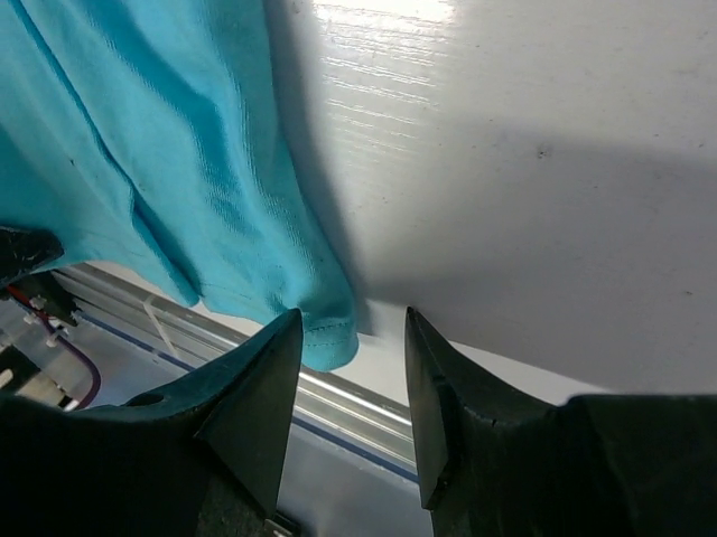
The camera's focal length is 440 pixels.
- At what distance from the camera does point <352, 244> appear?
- 13.6 centimeters
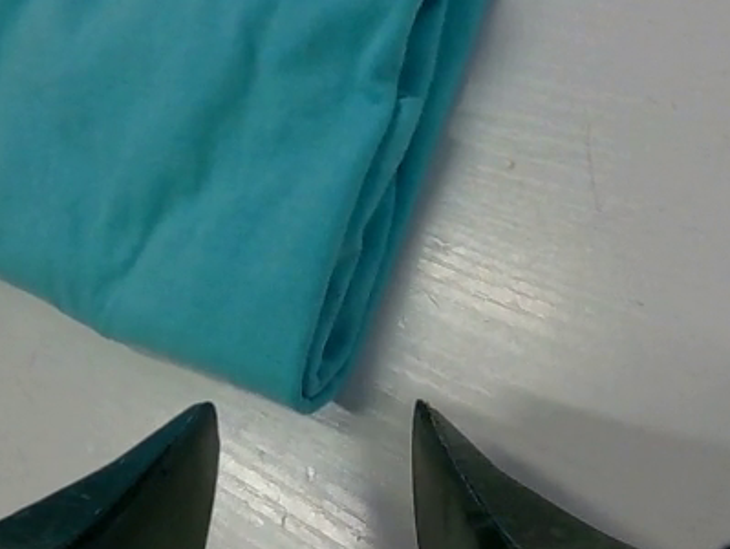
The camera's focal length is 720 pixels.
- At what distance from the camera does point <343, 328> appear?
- 17.4 centimeters
